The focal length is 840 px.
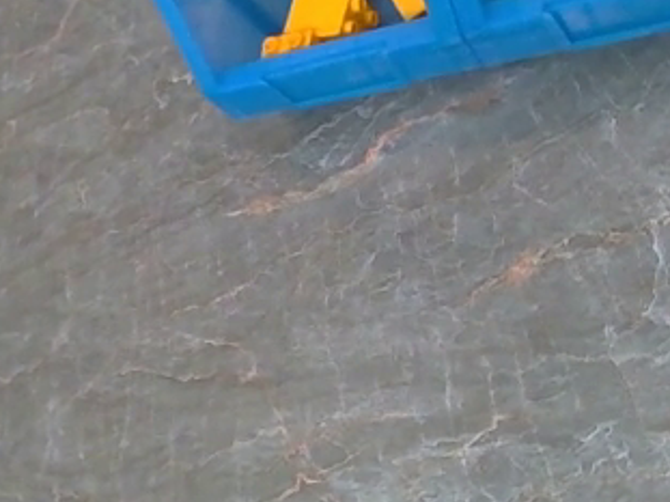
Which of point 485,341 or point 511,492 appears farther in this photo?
point 485,341

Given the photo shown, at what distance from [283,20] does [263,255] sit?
15.5 centimetres

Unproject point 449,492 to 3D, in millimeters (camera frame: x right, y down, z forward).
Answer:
(52, 111, 387)

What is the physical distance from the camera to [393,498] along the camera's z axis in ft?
1.306

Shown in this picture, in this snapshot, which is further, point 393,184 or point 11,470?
point 11,470

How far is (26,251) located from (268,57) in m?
0.248

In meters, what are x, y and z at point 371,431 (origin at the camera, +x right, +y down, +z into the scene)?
(0.018, 0.090, 0.416)

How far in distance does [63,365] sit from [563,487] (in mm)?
323

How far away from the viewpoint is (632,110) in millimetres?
408

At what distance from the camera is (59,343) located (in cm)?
54.3

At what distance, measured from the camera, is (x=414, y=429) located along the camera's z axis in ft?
1.330

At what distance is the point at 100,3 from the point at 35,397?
1.005 ft

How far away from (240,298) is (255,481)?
0.345 feet

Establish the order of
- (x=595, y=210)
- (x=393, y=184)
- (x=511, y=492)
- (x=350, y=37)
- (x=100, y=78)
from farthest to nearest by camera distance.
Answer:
(x=100, y=78) → (x=393, y=184) → (x=350, y=37) → (x=595, y=210) → (x=511, y=492)

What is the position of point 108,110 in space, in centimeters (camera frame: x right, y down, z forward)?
(-16.2, -10.0, 59.7)

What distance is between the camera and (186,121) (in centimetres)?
55.3

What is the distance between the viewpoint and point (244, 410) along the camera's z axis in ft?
1.495

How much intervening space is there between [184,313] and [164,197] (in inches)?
3.35

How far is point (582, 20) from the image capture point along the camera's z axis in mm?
390

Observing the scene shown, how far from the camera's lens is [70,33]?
65.3 cm

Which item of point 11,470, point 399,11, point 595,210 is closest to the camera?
point 595,210

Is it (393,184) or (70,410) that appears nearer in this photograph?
(393,184)

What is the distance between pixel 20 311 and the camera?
573 mm
